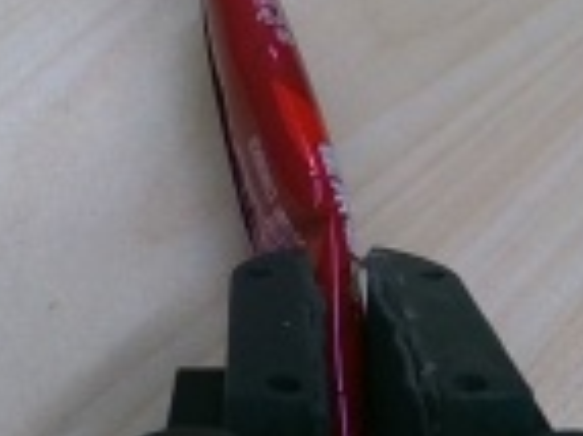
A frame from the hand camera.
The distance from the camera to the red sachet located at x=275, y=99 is 4.5 inches.
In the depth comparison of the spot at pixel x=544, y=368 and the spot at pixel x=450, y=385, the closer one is the spot at pixel x=450, y=385.
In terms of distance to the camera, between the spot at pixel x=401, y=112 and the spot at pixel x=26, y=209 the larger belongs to the spot at pixel x=401, y=112.
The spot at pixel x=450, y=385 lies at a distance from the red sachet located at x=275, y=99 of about 2.0 inches.
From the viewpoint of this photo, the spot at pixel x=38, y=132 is 5.4 inches away.
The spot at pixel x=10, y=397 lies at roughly 4.6 inches from the camera.
